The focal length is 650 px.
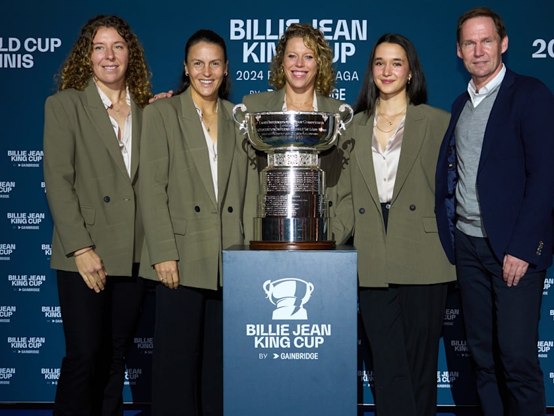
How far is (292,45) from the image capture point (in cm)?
294

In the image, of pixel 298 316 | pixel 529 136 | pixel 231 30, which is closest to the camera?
pixel 298 316

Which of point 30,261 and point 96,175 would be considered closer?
point 96,175

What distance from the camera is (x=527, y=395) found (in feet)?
8.91

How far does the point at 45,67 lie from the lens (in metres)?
4.00

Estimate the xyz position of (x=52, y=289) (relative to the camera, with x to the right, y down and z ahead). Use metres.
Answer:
(-1.37, 0.50, 4.04)

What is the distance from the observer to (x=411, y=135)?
2924 mm

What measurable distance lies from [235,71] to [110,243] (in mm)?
1435

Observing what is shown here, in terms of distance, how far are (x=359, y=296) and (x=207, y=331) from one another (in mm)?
775

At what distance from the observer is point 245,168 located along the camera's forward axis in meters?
2.89

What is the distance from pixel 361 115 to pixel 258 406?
1.48 meters

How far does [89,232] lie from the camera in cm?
300

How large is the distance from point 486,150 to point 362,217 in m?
0.62

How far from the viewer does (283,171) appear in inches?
93.0

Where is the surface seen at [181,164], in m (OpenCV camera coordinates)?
(-0.42, -0.19, 2.84)

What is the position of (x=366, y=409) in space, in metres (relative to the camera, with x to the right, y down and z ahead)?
(0.55, 1.23, 3.94)

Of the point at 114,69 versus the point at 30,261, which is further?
the point at 30,261

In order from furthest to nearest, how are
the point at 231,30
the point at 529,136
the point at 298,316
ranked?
the point at 231,30
the point at 529,136
the point at 298,316

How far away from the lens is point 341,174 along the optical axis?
294cm

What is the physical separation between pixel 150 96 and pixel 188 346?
1.24m

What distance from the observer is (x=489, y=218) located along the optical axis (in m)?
2.71

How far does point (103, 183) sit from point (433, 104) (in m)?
2.02

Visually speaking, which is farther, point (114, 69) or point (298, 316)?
point (114, 69)
